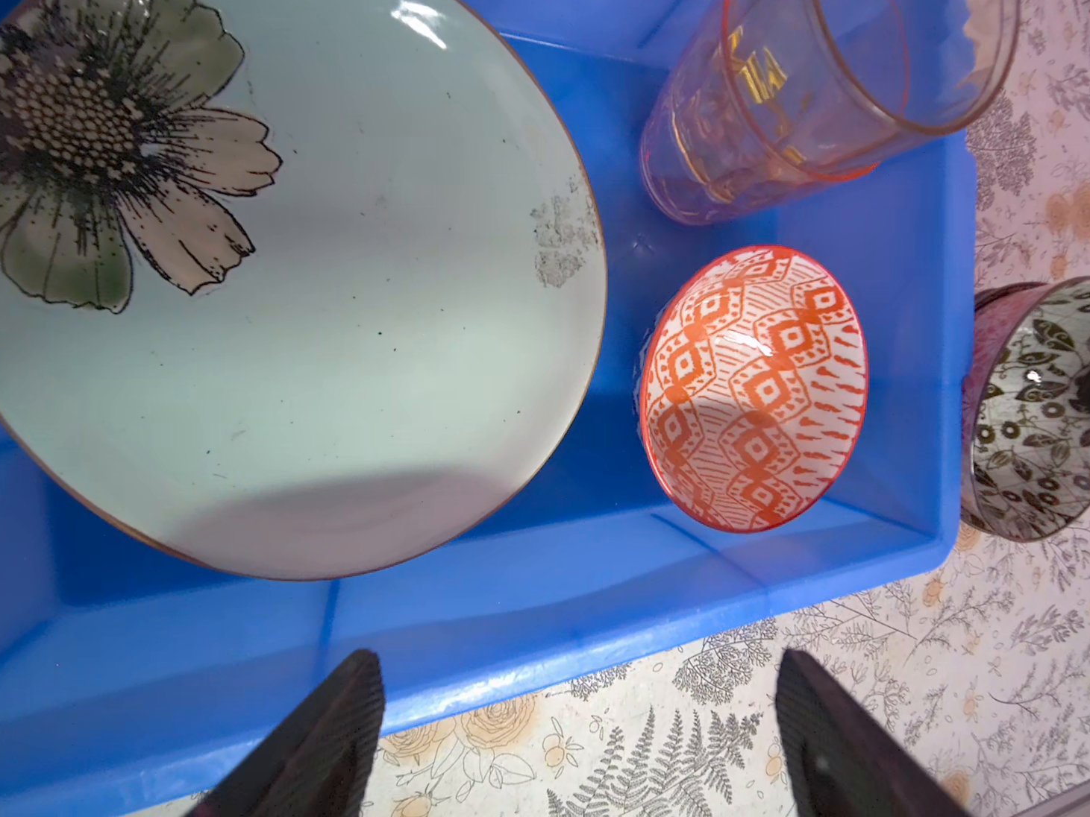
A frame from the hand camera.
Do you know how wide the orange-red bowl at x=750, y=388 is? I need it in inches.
4 in.
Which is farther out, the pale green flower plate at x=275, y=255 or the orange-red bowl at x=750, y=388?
The orange-red bowl.
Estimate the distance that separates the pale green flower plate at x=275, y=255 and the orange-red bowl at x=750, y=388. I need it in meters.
0.22 m.
